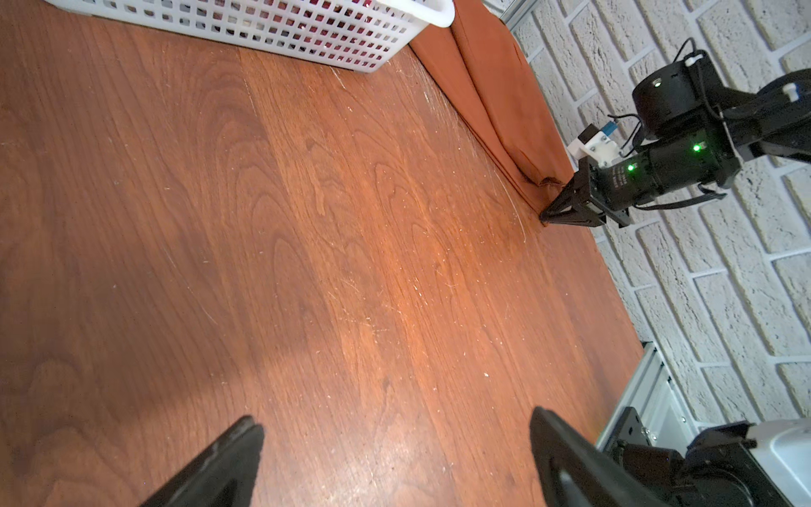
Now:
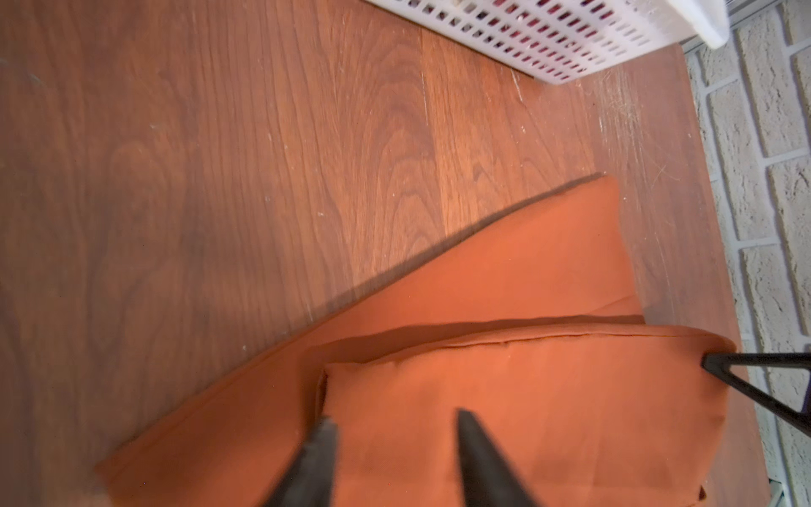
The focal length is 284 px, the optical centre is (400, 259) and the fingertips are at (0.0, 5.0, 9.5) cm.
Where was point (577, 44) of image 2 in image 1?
[358, 39]
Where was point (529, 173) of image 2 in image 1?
[361, 140]
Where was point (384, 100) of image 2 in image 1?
[211, 102]
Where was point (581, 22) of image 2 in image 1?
[346, 23]
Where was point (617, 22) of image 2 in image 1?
[371, 20]
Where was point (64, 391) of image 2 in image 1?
out of view
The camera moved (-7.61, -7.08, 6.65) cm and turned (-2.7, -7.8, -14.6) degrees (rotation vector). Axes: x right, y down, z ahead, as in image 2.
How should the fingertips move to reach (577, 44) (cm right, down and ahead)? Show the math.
Same point in image 1: (358, 39)
Lens distortion: small
Without the rotation = (358, 39) rotated by (2.7, 7.8, 14.6) degrees = (456, 18)
Disparity in x = 456 − 577 = -121 px
Pixels from centre = 456 − 400 = 56 px
Depth = (focal length × move right − pixels from centre × move ahead) ÷ disparity = (284 × (-7.61) − 56 × 6.65) ÷ (-121) = (-2161.24 − 372.4) ÷ (-121) = -2533.64 ÷ (-121) = 20.9 cm
Right of the camera ≈ 13.1 cm
Down from the camera ≈ -14.8 cm
From the fingertips = (right, down, depth) − fingertips = (13.1, -14.8, 20.9) − (0.0, 5.0, 9.5) = (13.1, -19.8, 11.4) cm
Between the fingers? no
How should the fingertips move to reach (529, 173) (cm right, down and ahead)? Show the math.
Same point in image 1: (361, 140)
Lens distortion: small
Without the rotation = (361, 140) rotated by (2.7, 7.8, 14.6) degrees = (433, 123)
Disparity in x = 433 − 529 = -96 px
Pixels from centre = 433 − 400 = 33 px
Depth = (focal length × move right − pixels from centre × move ahead) ÷ disparity = (284 × (-7.61) − 33 × 6.65) ÷ (-96) = (-2161.24 − 219.45) ÷ (-96) = -2380.69 ÷ (-96) = 24.8 cm
Right of the camera ≈ 11.4 cm
Down from the camera ≈ -7.1 cm
From the fingertips = (right, down, depth) − fingertips = (11.4, -7.1, 24.8) − (0.0, 5.0, 9.5) = (11.4, -12.1, 15.3) cm
Between the fingers? no
